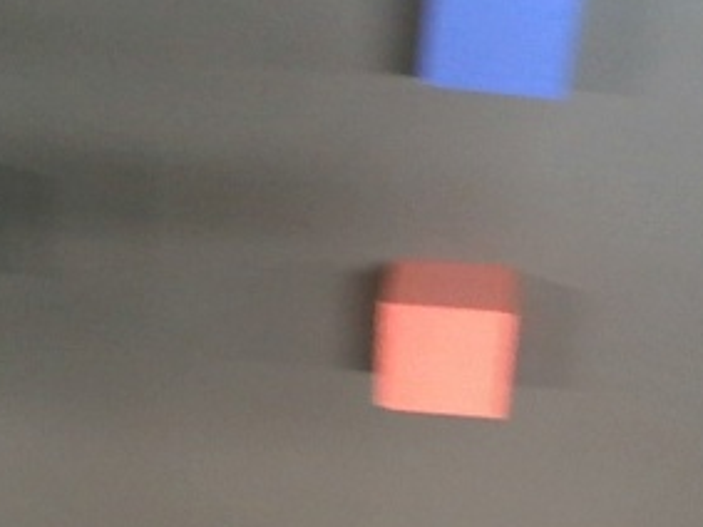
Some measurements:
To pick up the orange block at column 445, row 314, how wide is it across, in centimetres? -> Probably around 6.8cm.
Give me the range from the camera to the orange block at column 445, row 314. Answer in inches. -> Somewhere near 18.4in.
